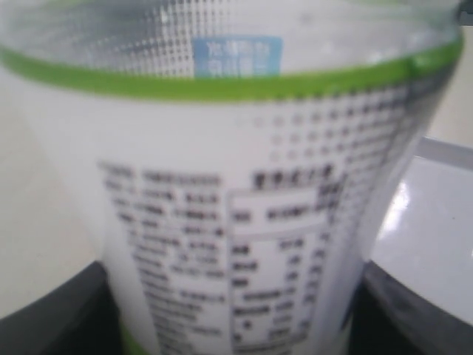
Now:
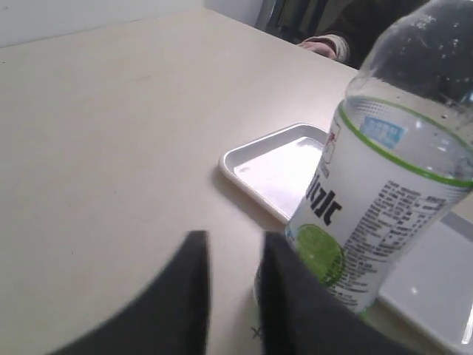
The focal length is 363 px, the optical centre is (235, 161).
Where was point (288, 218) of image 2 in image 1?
hidden
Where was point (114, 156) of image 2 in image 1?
out of view
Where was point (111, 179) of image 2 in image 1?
out of view
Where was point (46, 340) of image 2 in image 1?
out of view
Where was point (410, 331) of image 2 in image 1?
out of view
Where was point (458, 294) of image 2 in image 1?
out of view
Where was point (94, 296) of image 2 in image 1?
out of view
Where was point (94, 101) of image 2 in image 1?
out of view
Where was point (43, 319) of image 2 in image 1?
out of view
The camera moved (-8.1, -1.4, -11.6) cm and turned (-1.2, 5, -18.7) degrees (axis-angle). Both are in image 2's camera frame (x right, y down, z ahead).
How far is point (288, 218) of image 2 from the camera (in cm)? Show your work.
In image 1: hidden, so can't triangulate
Depth ≈ 30.8 cm
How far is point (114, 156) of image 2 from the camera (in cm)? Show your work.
In image 1: out of view, so can't triangulate
Depth ≈ 32.6 cm
